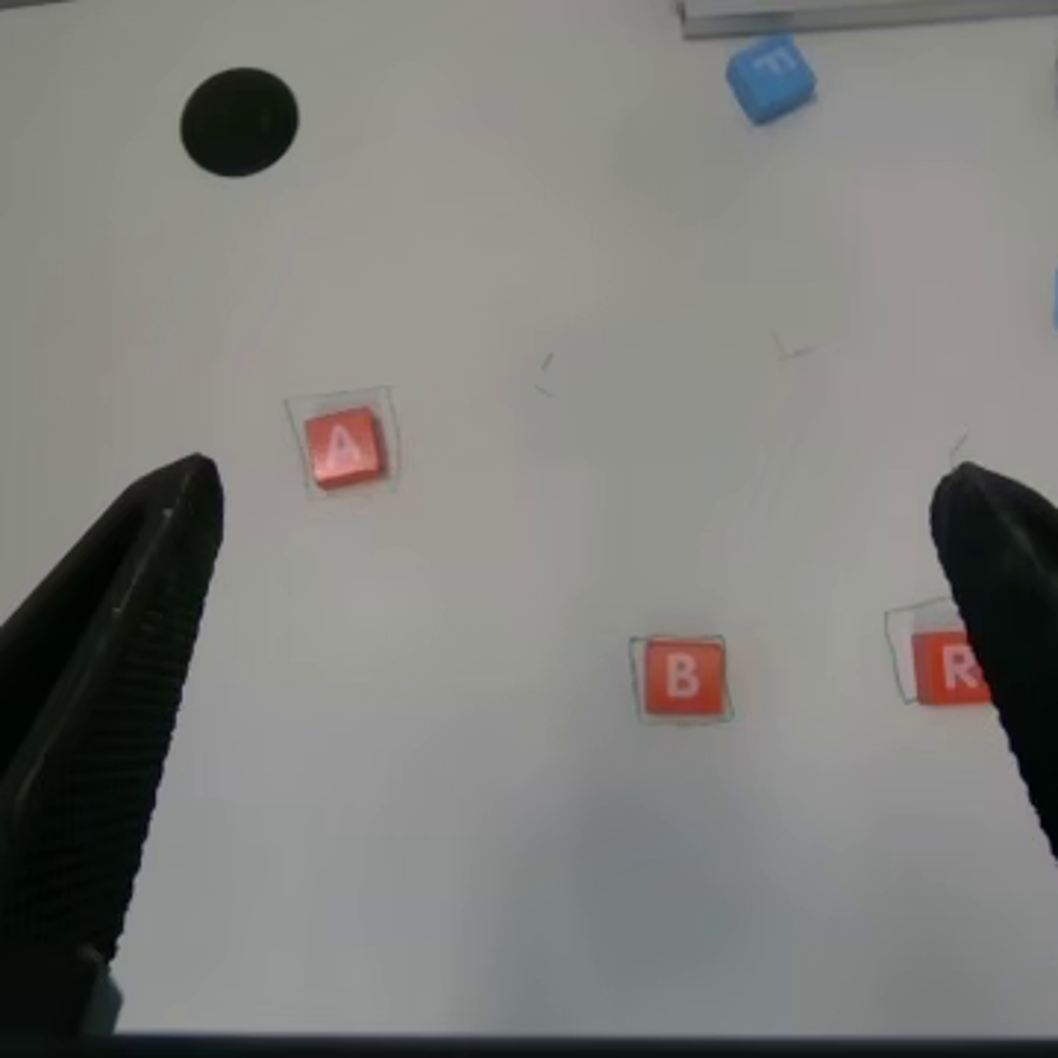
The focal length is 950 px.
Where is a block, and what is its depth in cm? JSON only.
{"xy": [771, 77], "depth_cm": 43.3}
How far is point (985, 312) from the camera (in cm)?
42.5
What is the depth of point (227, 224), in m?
0.45
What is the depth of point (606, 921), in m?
0.39
